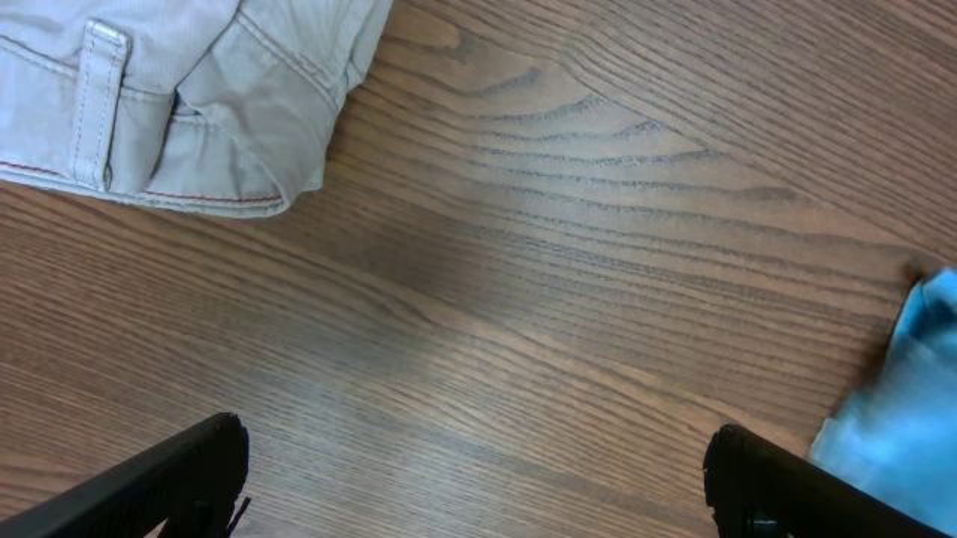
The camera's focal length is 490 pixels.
Operator: Tell me the sideways offset of the blue cloth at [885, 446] relative to the end effector. Round it.
Robot: right: 23 cm
Operator: How far in front of the end effector tip, along its axis, is the blue cloth? Round it.
Robot: about 13 cm
